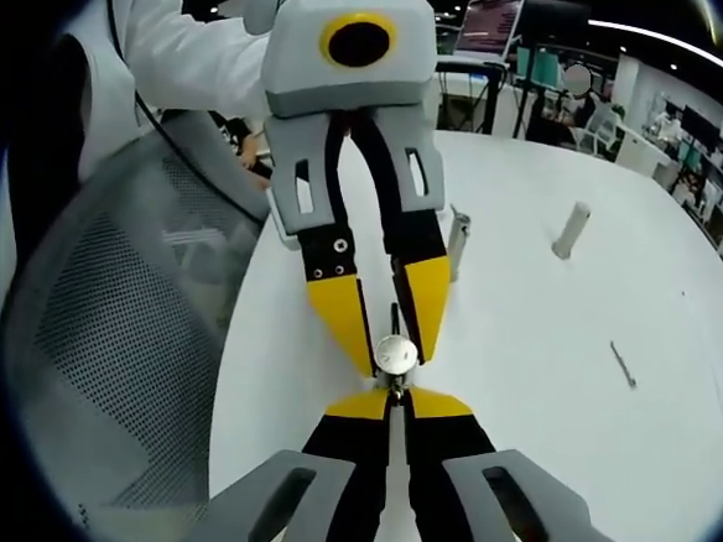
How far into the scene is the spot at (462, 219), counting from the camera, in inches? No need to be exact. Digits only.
7
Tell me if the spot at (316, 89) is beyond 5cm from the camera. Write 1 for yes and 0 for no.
1
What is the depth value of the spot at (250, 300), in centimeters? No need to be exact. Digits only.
22
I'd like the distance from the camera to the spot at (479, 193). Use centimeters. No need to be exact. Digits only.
31
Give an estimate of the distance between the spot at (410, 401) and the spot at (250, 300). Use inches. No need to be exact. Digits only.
7
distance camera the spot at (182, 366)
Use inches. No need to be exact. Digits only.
7
